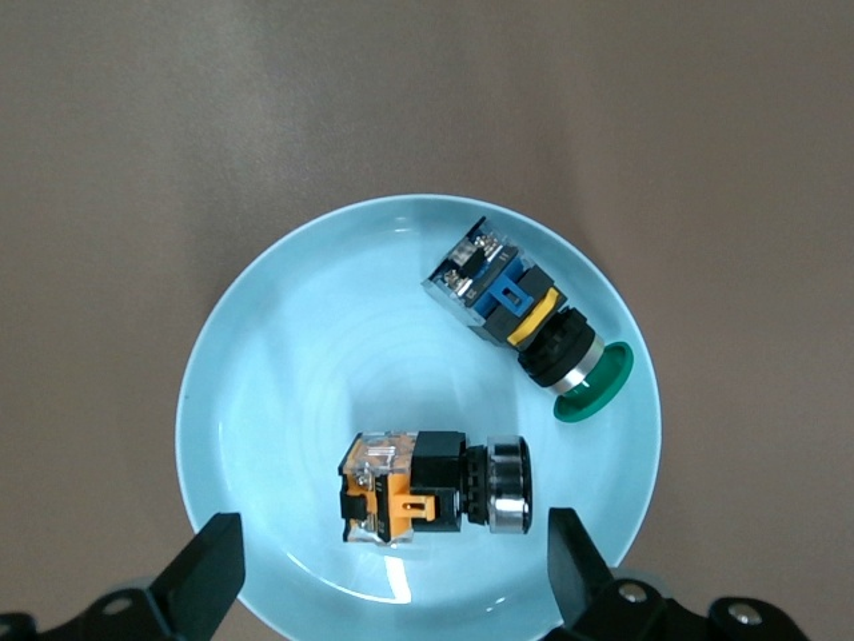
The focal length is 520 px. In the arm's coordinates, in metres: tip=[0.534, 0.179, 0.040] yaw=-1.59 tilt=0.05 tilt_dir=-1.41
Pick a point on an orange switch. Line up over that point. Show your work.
Orange switch: at (402, 488)
Where the gripper would land: (399, 503)
Error right in the image ≈ 0.001 m
Error up in the image ≈ 0.005 m
Image right, in the arm's axes = (cos(yaw), sin(yaw)) = (cos(-1.59), sin(-1.59)) = (-0.019, -1.000)
Image up, in the arm's axes = (-sin(yaw), cos(yaw)) = (1.000, -0.019)
Move = error right * image right + error up * image up = 0.001 * (-0.019, -1.000) + 0.005 * (1.000, -0.019) = (0.005, -0.001) m
Goal = tip + move = (0.534, 0.179) + (0.005, -0.001) = (0.539, 0.178) m
Distance to move = sqrt(0.005^2 + (-0.001)^2) = 0.005 m
Already lined up (within 0.02 m)? 0.005 < 0.02, so yes
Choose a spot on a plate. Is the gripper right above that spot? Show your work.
Plate: at (267, 375)
Where the gripper would land: (399, 503)
Error right in the image ≈ -0.053 m
Error up in the image ≈ 0.040 m
Image right, in the arm's axes = (cos(yaw), sin(yaw)) = (cos(-1.59), sin(-1.59)) = (-0.019, -1.000)
Image up, in the arm's axes = (-sin(yaw), cos(yaw)) = (1.000, -0.019)
Move = error right * image right + error up * image up = -0.053 * (-0.019, -1.000) + 0.040 * (1.000, -0.019) = (0.041, 0.052) m
Goal = tip + move = (0.534, 0.179) + (0.041, 0.052) = (0.575, 0.231) m
Distance to move = sqrt(0.041^2 + 0.052^2) = 0.066 m
Lined up (within 0.02 m)? 0.066 >= 0.02, so no
